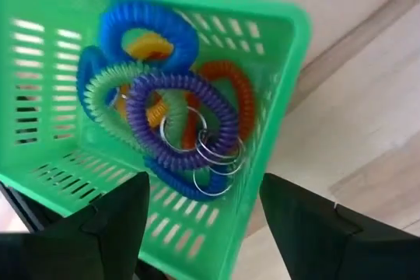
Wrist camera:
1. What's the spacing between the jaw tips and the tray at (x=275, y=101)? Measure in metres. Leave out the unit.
0.05
